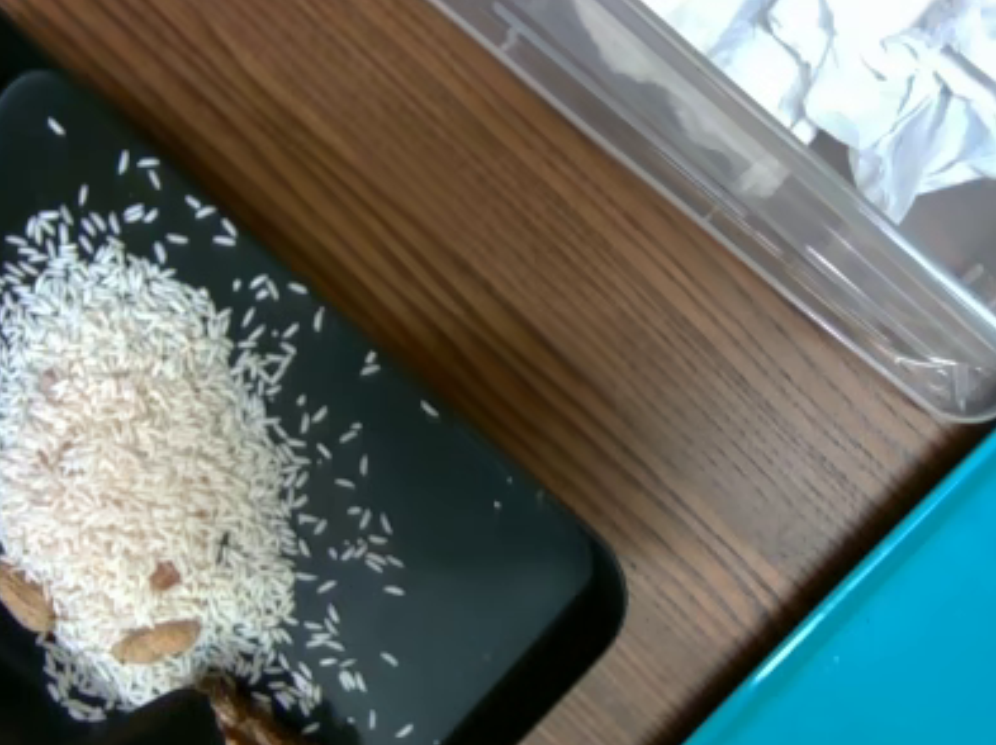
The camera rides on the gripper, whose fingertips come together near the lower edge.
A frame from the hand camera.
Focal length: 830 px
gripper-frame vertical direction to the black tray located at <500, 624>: Down.
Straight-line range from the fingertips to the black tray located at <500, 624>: 19.8 cm.
